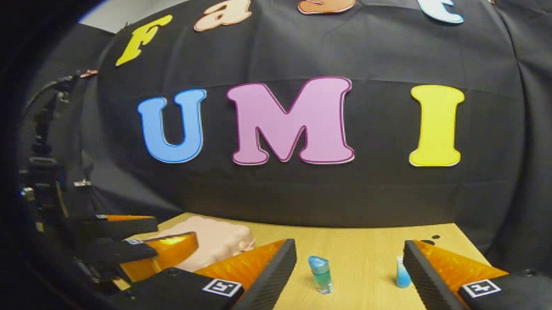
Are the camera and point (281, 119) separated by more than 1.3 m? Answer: no
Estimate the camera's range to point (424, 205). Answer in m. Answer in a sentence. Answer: The camera sees point (424, 205) at a depth of 0.511 m.
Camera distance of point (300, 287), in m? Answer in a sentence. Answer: From the viewpoint of this photo, point (300, 287) is 0.391 m away.
